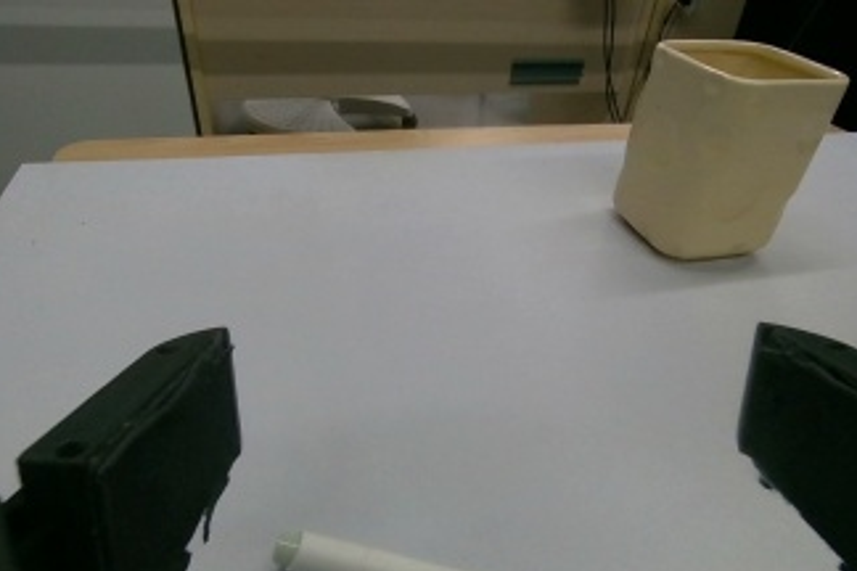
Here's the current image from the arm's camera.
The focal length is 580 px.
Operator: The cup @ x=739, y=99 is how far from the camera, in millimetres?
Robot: 282 mm
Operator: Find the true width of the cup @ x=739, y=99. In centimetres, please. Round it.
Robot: 10 cm
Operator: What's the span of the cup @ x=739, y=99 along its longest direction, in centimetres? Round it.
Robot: 14 cm
